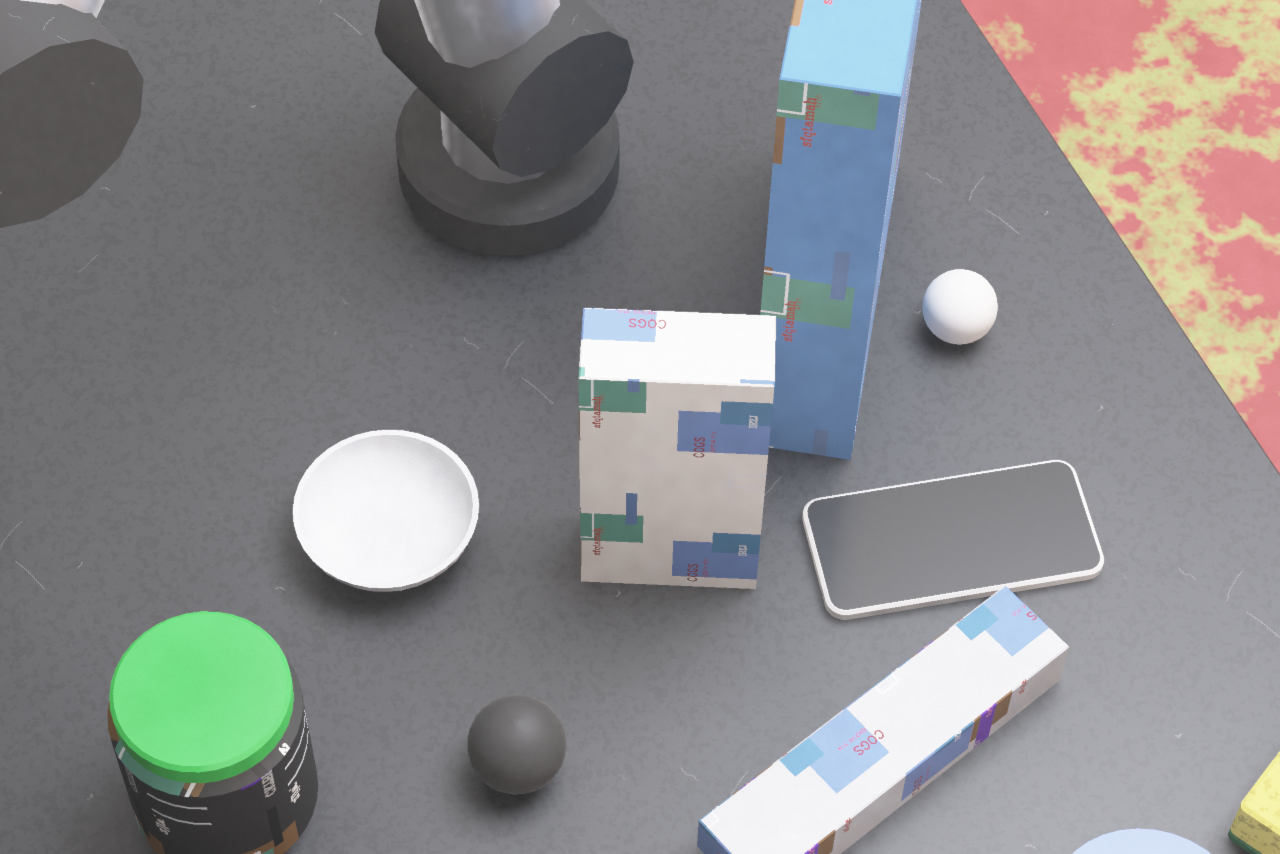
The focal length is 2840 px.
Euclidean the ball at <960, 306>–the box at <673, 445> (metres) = 0.23
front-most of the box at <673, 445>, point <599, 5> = box at <673, 445>
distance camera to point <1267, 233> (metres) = 2.64
